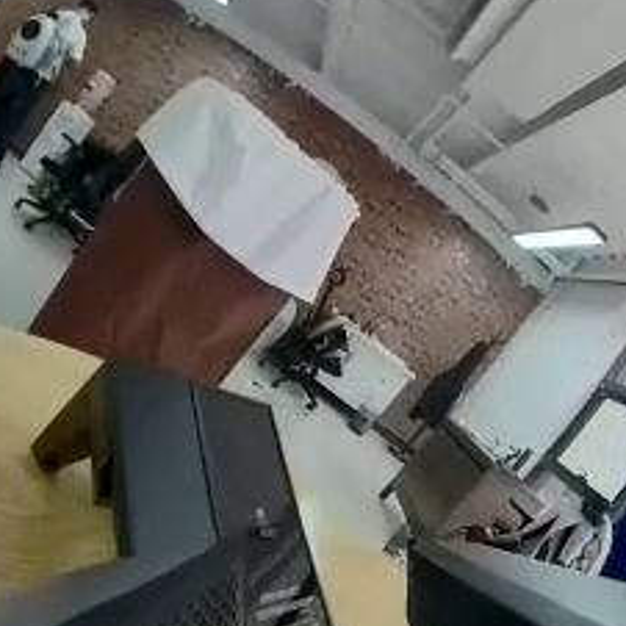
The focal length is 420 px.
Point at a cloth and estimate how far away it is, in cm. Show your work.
Location: (270, 206)
Endpoints: (157, 110), (333, 258)
Apparent span = √((333 - 157)² + (258 - 110)²) = 230 px
Real span ≈ 43.6 cm
Distance from the camera = focal length · real span / apparent span = 420 · 43.6 / 230 = 79.6 cm
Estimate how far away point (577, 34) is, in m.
1.52
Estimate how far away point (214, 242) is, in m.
0.75
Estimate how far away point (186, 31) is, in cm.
378.1
